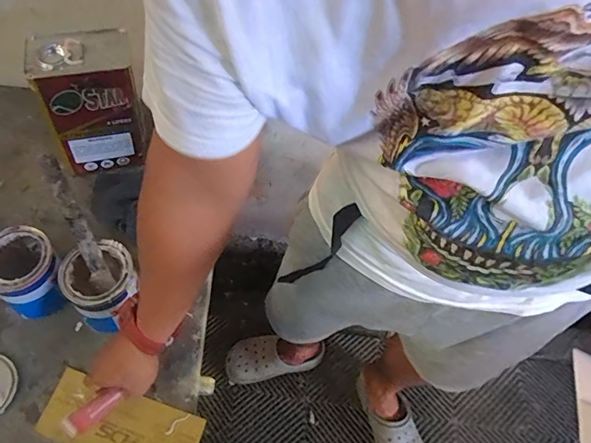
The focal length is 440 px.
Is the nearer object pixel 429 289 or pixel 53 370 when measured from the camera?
pixel 429 289

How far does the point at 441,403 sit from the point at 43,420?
1064 mm

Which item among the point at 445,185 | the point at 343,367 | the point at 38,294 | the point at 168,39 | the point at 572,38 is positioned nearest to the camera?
the point at 572,38

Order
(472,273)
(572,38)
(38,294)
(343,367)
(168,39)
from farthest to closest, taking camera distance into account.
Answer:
(343,367)
(38,294)
(472,273)
(168,39)
(572,38)

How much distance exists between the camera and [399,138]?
31.9cm

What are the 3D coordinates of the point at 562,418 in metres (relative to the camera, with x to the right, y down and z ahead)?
(0.720, 0.541, 1.341)

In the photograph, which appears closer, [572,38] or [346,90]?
[572,38]

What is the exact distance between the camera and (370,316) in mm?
662

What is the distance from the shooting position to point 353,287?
627 mm

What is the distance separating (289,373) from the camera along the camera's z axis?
1.273 m

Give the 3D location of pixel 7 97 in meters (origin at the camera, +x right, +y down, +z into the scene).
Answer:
(-0.659, -0.285, 0.911)

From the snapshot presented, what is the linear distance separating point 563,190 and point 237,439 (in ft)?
3.615

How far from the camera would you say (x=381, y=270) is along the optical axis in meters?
0.552

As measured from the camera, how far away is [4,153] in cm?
82.4

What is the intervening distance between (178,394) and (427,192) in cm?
49.0

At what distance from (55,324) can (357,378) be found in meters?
0.895

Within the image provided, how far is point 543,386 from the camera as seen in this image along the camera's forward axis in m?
1.382

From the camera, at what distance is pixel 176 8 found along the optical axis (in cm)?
23.6

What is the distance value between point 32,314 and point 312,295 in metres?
0.441

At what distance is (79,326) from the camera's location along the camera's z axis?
0.673 m

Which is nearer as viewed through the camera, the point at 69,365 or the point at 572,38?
the point at 572,38

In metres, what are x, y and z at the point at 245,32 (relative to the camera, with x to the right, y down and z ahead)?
(-0.028, -0.105, 0.237)

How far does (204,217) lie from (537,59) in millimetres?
259
